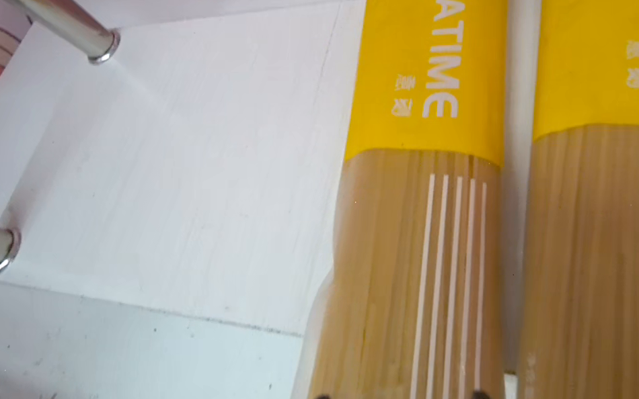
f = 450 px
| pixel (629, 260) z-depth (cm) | 13.9 |
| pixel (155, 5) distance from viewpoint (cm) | 51.8 |
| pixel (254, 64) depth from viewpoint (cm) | 30.7 |
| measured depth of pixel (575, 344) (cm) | 14.1 |
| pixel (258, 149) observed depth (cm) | 27.7 |
